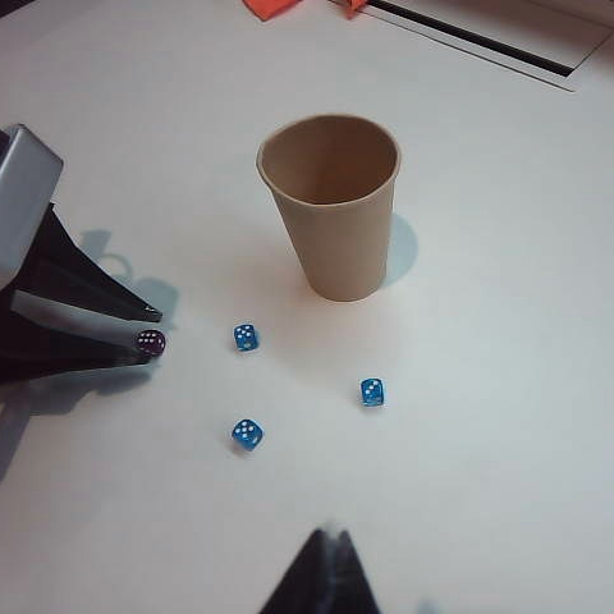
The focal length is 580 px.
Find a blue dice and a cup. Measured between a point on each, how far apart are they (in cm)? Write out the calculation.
Blue dice: pixel (247, 434), depth: about 30.5 cm
Cup: pixel (330, 166), depth: about 35.2 cm
Offset across the image: about 15.6 cm
Depth offset = 35.2 - 30.5 = 4.7 cm
Straight-line distance = sqrt(offset across the image^2 + depth offset^2) = sqrt(15.6^2 + 4.7^2) = 16.3 cm
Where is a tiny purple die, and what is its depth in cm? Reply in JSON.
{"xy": [151, 342], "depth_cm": 34.4}
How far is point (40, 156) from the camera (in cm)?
23.7
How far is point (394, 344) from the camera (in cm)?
34.7
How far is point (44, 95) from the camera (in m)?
0.516
